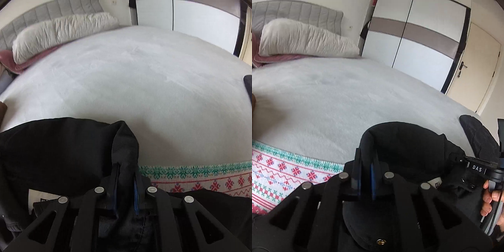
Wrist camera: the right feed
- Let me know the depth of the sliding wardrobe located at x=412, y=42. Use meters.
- That's 1.419 meters.
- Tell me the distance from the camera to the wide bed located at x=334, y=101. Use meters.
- It's about 0.328 meters away.
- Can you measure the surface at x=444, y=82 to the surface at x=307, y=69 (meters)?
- Roughly 1.726 meters in a straight line.
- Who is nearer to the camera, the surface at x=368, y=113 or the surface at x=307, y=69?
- The surface at x=368, y=113 is the nearer one.
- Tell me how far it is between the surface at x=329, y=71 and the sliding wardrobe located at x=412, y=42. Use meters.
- Straight line: 1.515 meters.
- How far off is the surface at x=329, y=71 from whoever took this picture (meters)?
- 0.537 meters from the camera.
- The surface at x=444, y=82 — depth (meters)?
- 1.490 meters or so.
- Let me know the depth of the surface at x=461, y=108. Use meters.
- I'd say 0.793 meters.
